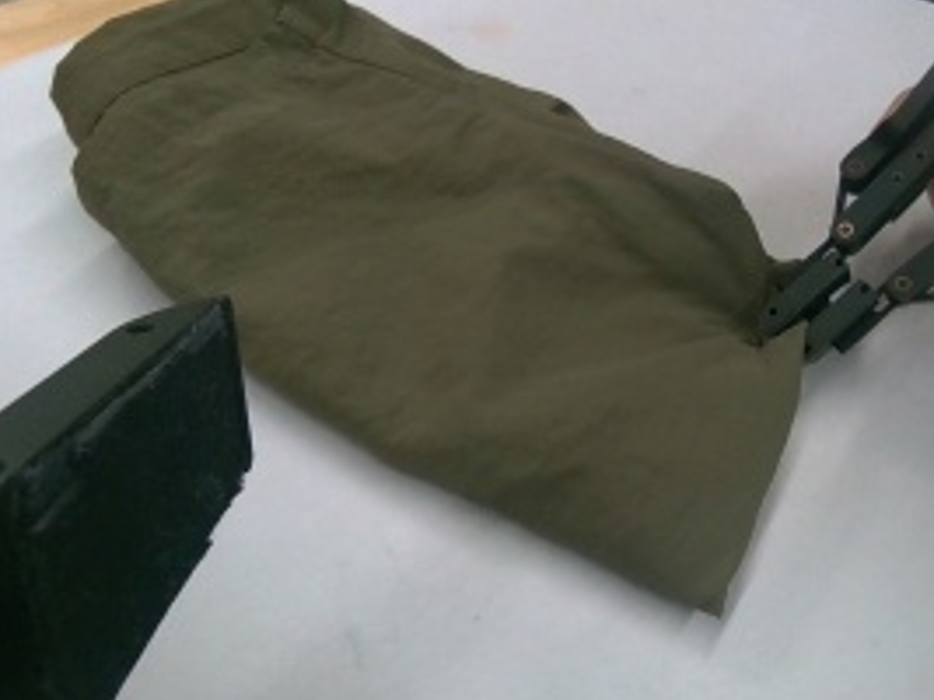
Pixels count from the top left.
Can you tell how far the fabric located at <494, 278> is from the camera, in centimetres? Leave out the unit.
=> 24.5
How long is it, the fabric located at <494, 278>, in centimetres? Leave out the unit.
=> 27.9
